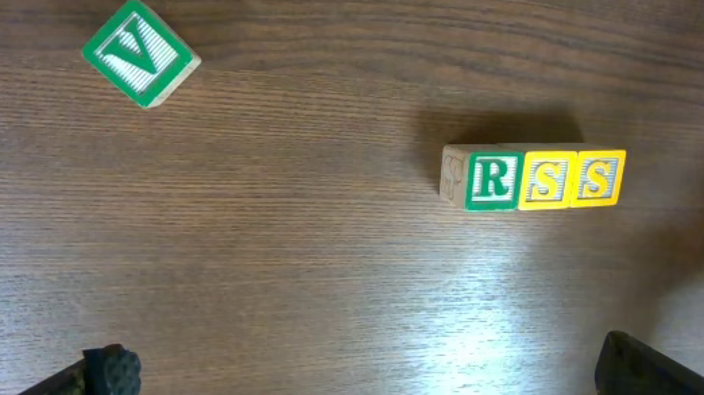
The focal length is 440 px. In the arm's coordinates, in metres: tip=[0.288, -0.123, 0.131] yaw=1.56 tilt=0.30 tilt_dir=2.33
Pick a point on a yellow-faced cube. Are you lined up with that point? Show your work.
Yellow-faced cube: at (600, 165)
Where the gripper would land: (293, 209)
Gap right in the image ≈ 0.158 m
Gap up in the image ≈ 0.025 m
Image right, in the arm's axes = (cos(yaw), sin(yaw)) = (cos(1.56), sin(1.56)) = (0.011, 1.000)
Image up, in the arm's axes = (-sin(yaw), cos(yaw)) = (-1.000, 0.011)
Move = gap right × image right + gap up × image up = 0.158 × (0.011, 1.000) + 0.025 × (-1.000, 0.011) = (-0.023, 0.158) m
New position = tip + move = (0.288, -0.123) + (-0.023, 0.158) = (0.265, 0.035) m
Length of the move = √((-0.023)² + 0.158²) = 0.160 m
Lined up (within 0.02 m)? 0.160 ≥ 0.02, so no
